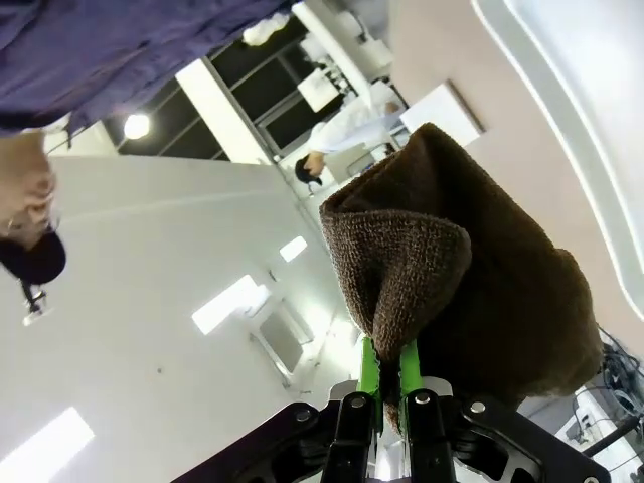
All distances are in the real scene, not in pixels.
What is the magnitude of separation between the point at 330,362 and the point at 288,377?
84.7 centimetres

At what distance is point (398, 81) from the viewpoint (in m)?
0.85

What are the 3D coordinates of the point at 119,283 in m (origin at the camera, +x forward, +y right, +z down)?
(2.034, -1.214, 0.187)

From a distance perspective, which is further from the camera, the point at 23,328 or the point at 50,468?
the point at 23,328

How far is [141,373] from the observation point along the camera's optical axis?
181.4cm

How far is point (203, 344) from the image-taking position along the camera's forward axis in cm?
237.9

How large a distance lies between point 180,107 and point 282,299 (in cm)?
379.5

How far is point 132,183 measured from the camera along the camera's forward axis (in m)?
2.64

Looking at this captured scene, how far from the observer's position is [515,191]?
556 mm

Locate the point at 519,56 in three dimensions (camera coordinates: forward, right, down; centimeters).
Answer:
(24.9, 17.3, -16.7)

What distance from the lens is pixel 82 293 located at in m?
1.75

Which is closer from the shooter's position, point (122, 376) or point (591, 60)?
point (591, 60)

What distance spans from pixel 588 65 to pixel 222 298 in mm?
2882

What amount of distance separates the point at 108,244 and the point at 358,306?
241.2 centimetres

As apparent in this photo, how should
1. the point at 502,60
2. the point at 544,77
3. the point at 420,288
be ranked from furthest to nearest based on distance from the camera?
1. the point at 502,60
2. the point at 544,77
3. the point at 420,288

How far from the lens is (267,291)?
346.5 centimetres

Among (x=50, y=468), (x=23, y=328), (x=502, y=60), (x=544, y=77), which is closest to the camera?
(x=544, y=77)

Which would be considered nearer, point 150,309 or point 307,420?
point 307,420

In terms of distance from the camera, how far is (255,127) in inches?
229.76

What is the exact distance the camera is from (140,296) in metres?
2.13

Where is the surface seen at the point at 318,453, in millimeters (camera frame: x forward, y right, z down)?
(94, 0, 57)

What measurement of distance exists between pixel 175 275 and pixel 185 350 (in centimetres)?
59.4

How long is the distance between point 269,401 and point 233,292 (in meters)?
0.96
